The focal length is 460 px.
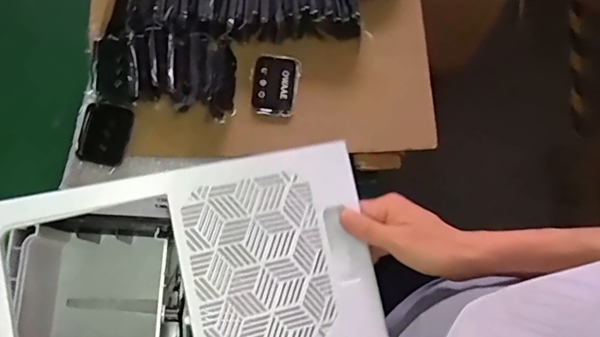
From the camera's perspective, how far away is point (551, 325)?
0.924 feet

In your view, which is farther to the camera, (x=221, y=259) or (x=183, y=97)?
(x=183, y=97)

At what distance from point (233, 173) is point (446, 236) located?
204 millimetres

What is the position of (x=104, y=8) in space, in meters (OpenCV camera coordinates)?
(-0.283, -0.231, 0.641)

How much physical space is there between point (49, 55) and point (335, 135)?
1.650 feet

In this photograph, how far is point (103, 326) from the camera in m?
0.577

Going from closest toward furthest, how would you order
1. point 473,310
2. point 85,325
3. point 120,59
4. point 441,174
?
point 473,310, point 85,325, point 120,59, point 441,174

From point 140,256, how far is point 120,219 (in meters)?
0.165

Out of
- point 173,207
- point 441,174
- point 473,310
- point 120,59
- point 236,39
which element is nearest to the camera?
point 473,310

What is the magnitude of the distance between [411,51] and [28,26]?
627 mm

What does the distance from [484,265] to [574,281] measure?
0.467ft

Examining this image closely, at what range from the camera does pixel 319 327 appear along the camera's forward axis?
1.438ft

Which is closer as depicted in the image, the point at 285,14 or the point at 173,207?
the point at 173,207

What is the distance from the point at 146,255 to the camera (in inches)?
24.81

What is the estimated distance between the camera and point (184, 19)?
624 mm

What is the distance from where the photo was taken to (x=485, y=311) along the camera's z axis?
1.087ft

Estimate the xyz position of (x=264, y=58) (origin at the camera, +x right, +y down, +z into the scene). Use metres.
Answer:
(-0.057, -0.163, 0.688)

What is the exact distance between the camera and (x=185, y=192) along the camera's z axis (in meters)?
0.412

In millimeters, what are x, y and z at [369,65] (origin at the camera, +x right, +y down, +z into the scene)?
(100, -157, 723)

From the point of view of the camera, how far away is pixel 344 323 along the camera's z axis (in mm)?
446

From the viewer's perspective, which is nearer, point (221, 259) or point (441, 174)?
point (221, 259)

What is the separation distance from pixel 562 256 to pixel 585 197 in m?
1.106

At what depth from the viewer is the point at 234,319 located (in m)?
0.413
